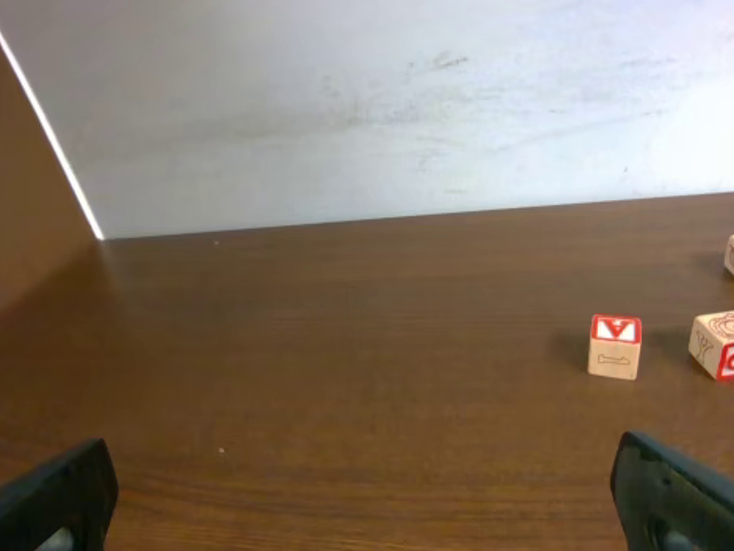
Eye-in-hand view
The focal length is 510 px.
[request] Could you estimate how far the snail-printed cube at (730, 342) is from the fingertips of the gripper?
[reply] 30.8cm
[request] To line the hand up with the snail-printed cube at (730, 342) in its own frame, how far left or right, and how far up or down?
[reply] right 22.3cm, down 9.6cm
